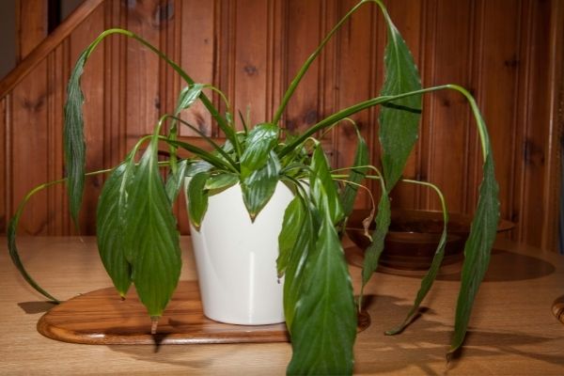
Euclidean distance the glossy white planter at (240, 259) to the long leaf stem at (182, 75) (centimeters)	21
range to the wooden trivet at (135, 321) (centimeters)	102
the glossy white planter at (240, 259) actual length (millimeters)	150
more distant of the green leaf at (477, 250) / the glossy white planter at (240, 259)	glossy white planter
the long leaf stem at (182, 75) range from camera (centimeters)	96
